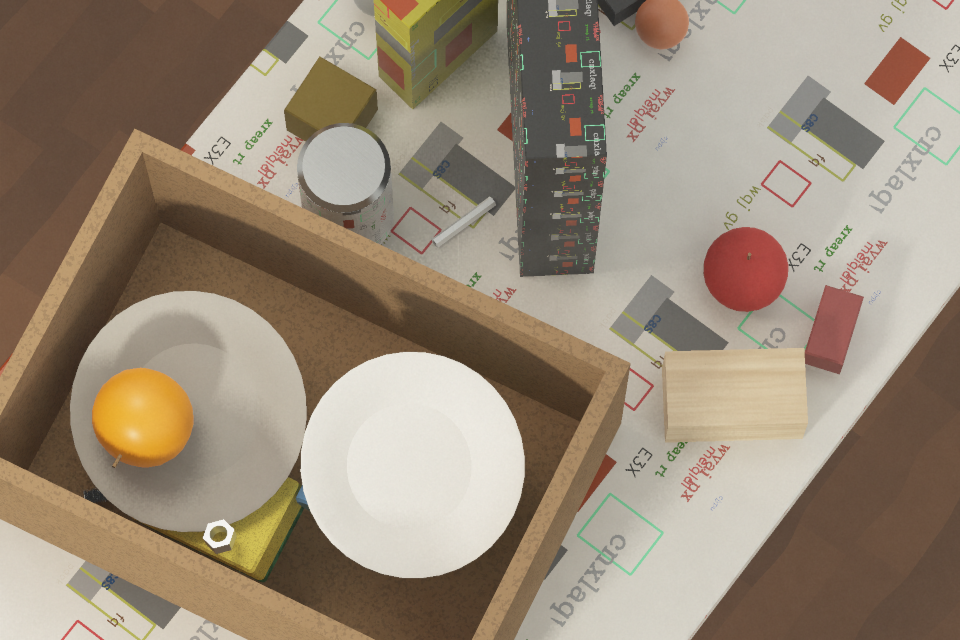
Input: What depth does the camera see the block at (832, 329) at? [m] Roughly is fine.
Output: 2.8 metres.
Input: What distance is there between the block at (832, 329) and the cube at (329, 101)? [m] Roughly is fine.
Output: 0.4 metres.
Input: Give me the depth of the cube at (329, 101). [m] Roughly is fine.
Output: 2.8 metres.
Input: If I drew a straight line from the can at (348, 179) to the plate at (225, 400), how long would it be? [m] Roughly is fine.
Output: 0.2 metres.
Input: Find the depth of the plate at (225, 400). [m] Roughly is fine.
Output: 2.7 metres.
